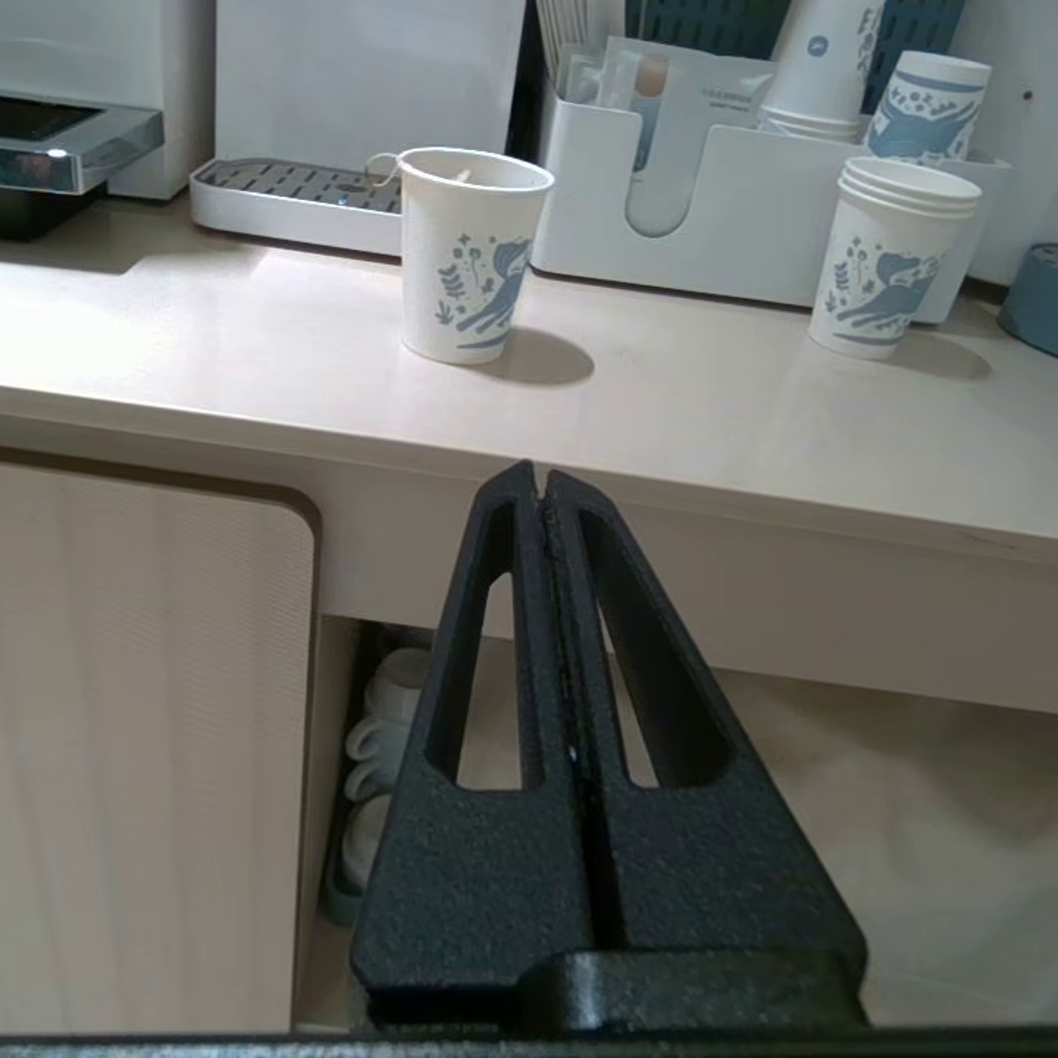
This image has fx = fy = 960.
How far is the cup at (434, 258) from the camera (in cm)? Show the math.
Physical size ≈ 10.4 cm
Edge pixels: (409, 349), (466, 150)
Size in the image = √((466 - 409)² + (349 - 150)²) = 207 px
Depth = focal length · physical size / size in the image = 960 · 10.4 / 207 = 48.2 cm
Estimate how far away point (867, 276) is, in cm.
54.1
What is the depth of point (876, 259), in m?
0.534
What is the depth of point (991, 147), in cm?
66.2
